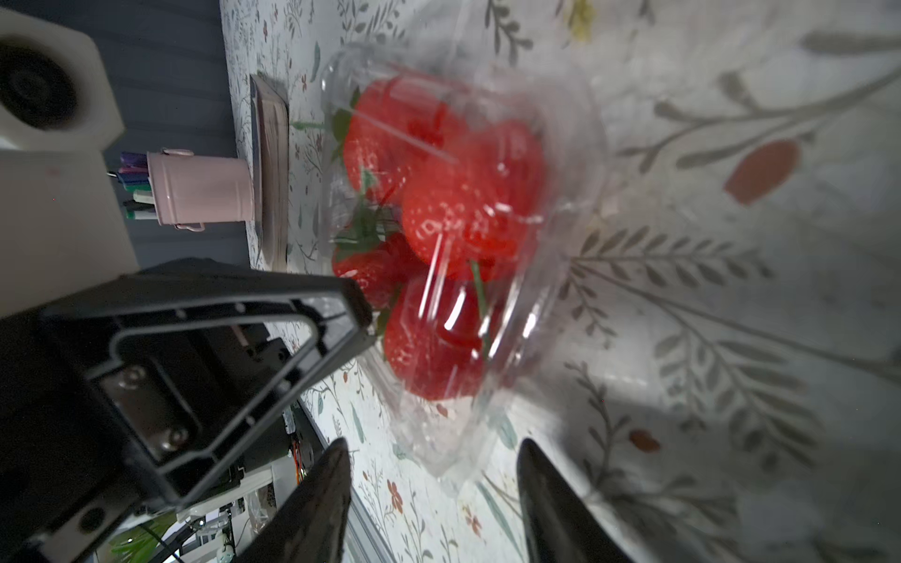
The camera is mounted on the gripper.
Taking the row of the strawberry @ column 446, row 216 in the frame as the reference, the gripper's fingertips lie below it.
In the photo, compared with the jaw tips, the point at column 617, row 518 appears lower.
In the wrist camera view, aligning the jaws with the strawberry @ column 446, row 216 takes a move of 2 millimetres right and 64 millimetres up.
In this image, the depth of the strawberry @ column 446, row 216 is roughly 82 millimetres.
